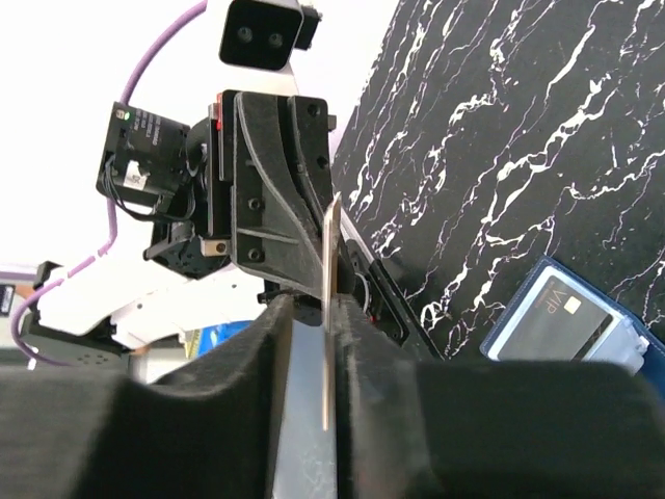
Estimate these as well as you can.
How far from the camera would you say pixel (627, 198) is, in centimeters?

About 28.5 centimeters.

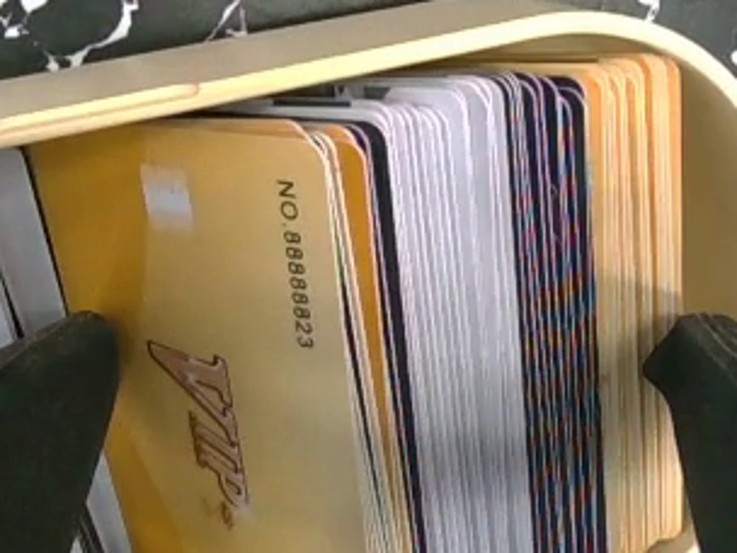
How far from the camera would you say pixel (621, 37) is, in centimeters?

About 13.0 centimeters.

